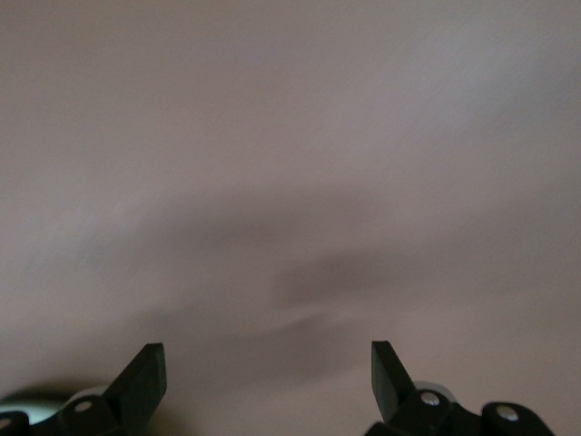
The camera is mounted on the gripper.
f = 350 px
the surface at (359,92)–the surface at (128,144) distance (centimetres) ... 14
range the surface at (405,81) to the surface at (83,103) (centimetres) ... 18
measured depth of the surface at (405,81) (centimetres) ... 19
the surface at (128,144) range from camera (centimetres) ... 21
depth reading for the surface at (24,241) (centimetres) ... 22
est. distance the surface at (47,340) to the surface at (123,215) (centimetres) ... 10
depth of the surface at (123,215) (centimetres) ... 21
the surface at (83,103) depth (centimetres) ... 20
